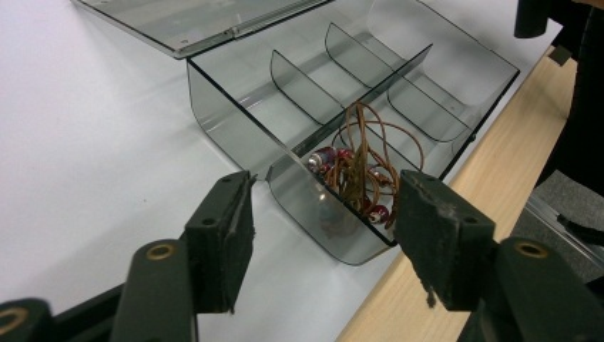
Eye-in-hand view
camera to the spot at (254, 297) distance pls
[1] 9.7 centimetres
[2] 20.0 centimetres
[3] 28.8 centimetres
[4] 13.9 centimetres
[4] 13.9 centimetres
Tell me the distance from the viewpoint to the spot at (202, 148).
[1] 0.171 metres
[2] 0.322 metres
[1] 0.171 metres
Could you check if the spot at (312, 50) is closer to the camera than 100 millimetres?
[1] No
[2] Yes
[1] No
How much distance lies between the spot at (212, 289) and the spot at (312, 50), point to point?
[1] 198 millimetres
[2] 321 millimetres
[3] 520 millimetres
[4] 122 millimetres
[1] 198 millimetres
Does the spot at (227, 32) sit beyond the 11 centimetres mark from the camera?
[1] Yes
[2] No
[1] Yes
